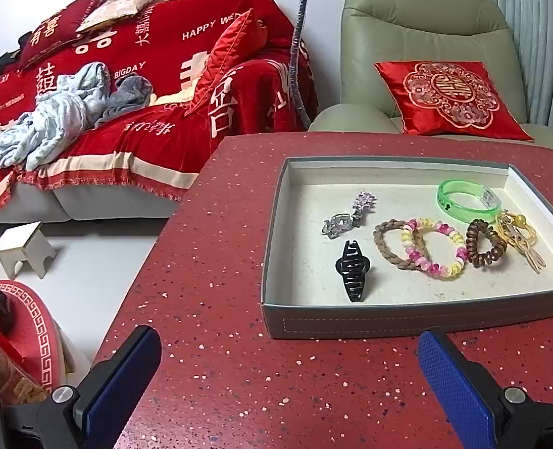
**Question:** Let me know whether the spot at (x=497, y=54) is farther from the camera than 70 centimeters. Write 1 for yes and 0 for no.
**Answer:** 1

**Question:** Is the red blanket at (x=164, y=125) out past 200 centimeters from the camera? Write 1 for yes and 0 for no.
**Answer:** 0

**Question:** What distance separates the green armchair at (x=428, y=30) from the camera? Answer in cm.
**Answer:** 92.7

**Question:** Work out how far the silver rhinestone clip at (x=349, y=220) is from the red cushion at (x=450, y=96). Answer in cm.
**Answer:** 73.1

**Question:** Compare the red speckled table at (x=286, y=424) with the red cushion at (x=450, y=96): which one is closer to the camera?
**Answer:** red speckled table

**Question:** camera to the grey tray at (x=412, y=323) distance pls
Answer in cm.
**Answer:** 17.9

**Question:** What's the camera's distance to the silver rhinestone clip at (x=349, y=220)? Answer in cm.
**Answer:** 28.8

